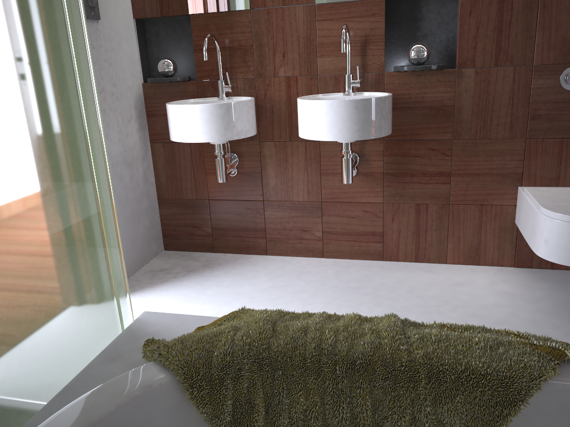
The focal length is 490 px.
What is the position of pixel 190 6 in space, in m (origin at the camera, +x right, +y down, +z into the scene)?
(-0.47, -1.02, 2.42)

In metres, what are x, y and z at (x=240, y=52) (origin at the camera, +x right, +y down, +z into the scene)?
(-0.22, -0.79, 2.43)

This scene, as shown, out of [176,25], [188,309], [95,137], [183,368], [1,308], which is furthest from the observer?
[176,25]

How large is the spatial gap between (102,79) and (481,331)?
6.49ft

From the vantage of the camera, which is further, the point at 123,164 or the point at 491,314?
the point at 123,164

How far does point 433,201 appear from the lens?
2.42 meters

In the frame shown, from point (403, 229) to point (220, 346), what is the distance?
1.73 m

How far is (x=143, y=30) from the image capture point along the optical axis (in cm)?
262

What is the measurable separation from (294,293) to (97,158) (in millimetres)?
1390

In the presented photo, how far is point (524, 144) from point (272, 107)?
1.20 meters

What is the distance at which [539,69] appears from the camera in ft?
7.00

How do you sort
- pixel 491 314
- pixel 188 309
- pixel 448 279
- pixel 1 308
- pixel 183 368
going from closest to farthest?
pixel 1 308
pixel 183 368
pixel 491 314
pixel 188 309
pixel 448 279

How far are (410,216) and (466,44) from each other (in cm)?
83

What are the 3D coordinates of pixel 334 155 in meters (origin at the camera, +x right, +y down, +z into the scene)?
(0.25, -0.29, 2.47)

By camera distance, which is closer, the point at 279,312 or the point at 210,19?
the point at 279,312

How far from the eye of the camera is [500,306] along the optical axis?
2070 millimetres

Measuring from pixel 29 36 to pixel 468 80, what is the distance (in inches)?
74.1

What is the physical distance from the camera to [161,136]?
268 centimetres

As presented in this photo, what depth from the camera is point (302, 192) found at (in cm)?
258

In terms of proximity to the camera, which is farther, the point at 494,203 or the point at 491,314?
the point at 494,203

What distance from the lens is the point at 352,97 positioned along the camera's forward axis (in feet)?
7.51

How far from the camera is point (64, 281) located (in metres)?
0.97

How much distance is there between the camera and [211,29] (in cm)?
244
